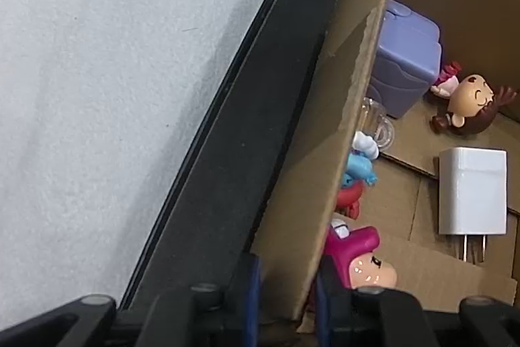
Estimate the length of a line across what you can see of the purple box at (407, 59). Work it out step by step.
Real size ≈ 5.5 cm
Edges: (395, 117), (418, 14)
Size in the image = sqrt((418 - 395)^2 + (117 - 14)^2) = 106 px
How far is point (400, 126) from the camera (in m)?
0.26
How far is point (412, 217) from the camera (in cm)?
24.9
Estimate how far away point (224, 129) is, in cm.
24.4
